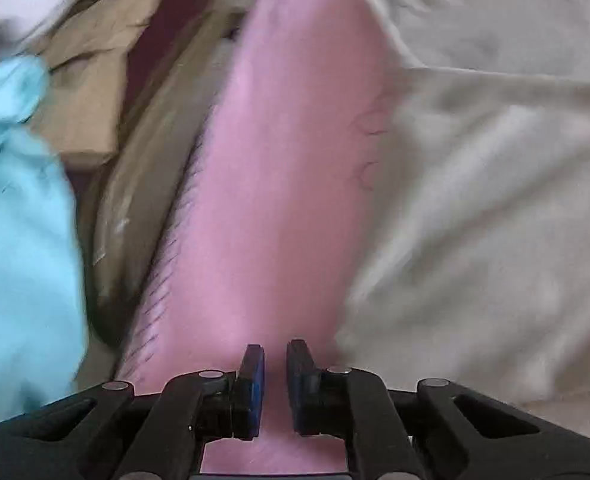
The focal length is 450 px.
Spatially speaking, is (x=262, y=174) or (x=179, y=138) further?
(x=179, y=138)

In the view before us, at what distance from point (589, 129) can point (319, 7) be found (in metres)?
0.206

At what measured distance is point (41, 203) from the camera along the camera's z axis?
0.579 feet

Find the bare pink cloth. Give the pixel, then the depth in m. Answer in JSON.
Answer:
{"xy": [270, 198], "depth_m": 0.204}

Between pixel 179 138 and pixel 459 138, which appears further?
pixel 179 138

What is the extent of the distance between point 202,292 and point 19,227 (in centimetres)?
8.9

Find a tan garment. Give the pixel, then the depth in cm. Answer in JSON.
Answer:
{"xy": [101, 67], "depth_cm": 21.5}

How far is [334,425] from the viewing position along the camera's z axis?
9.6 cm

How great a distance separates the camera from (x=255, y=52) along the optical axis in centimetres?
27.7

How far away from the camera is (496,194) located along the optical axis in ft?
0.552

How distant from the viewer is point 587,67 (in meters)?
0.202

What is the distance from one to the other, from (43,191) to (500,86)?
22.7 cm

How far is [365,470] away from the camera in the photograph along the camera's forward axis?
6.1cm

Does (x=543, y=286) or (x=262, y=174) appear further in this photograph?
(x=262, y=174)

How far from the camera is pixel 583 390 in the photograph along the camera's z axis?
0.122m

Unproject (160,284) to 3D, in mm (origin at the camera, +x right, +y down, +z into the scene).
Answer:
(-61, 20, 194)

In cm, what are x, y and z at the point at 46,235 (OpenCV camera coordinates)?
(-11.0, -0.3, 17.5)

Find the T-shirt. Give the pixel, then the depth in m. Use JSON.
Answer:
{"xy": [536, 114], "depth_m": 0.187}

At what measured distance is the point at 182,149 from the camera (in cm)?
26.0

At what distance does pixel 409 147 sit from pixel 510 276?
0.237 ft
